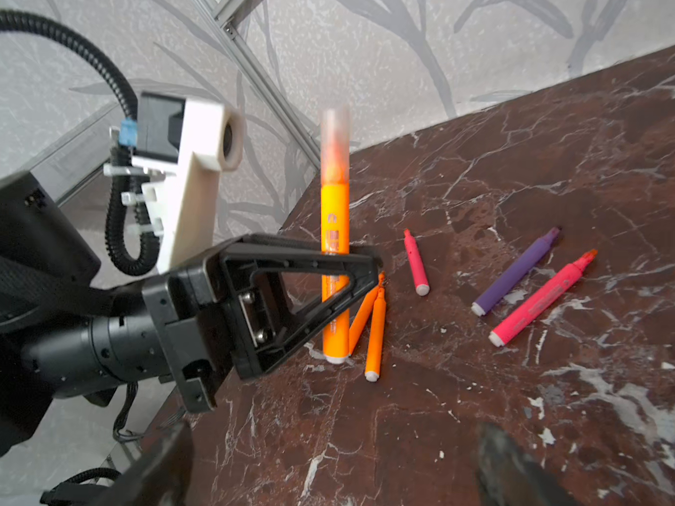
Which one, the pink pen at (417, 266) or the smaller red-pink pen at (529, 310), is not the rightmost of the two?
the pink pen
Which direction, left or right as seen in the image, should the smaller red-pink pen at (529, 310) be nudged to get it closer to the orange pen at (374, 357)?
left
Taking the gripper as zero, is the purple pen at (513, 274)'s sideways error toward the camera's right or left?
right
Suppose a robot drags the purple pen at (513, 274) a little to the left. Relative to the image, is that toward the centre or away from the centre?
toward the centre
